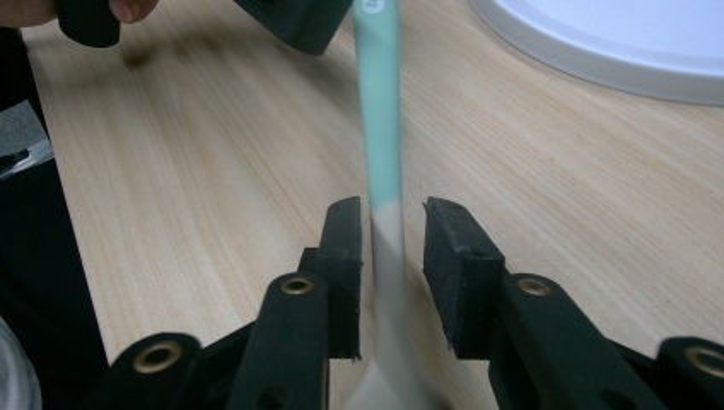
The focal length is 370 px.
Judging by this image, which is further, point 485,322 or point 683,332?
point 683,332

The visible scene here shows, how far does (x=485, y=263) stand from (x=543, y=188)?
2.93 inches

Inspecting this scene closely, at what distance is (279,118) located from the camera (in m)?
0.164

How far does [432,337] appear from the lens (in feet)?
0.346

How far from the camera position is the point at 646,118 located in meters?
0.136

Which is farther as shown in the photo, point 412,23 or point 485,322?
point 412,23

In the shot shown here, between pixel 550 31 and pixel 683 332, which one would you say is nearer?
pixel 683 332

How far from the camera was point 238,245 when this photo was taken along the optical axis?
13.5 centimetres

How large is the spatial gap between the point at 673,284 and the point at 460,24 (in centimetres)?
13.7

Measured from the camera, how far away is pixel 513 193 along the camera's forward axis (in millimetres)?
129

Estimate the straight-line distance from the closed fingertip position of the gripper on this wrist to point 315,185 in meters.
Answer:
0.043

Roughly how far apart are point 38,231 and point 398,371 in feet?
0.896

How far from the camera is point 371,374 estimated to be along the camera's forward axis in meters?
0.100

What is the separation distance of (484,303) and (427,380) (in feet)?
0.152

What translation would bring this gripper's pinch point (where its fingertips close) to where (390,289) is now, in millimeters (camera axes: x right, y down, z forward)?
(-2, 15, -20)

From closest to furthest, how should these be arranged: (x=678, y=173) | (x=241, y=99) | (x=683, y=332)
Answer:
(x=683, y=332), (x=678, y=173), (x=241, y=99)

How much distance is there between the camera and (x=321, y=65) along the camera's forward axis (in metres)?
0.177

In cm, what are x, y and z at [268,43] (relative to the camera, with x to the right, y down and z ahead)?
(-4.8, -8.3, 19.2)

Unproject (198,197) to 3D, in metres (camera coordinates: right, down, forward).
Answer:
(-0.065, -0.003, 0.149)

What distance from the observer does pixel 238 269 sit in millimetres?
131

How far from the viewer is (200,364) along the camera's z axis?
5.6cm

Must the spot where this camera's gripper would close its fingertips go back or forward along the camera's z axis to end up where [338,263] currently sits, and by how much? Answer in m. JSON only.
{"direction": "back", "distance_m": 0.046}

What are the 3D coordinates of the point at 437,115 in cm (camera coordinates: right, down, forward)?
(3.1, -3.6, 15.1)

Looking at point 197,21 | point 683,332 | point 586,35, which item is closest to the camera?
point 683,332

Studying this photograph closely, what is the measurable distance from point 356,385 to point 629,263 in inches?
3.52

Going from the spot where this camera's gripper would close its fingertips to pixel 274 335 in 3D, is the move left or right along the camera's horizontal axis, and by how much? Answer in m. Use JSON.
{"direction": "left", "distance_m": 0.021}

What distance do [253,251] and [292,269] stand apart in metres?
0.017
